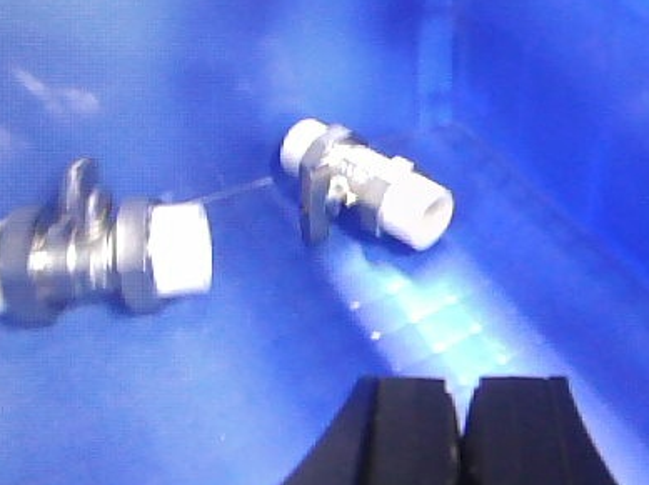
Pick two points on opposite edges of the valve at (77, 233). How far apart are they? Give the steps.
Actual size ≈ 6.2 cm
Edges: (70, 165), (85, 299)
Size in pixels = √((85 − 70)² + (299 − 165)²) = 135 px
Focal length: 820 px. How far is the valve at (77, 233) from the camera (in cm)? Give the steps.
Depth = focal length × actual size / size in pixels = 820 × 6.2 / 135 = 37.7 cm
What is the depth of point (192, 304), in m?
0.38
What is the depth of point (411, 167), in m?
0.41
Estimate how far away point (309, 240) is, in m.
0.41
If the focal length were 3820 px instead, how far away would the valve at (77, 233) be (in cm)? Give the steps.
Depth = focal length × actual size / size in pixels = 3820 × 6.2 / 135 = 175.4 cm
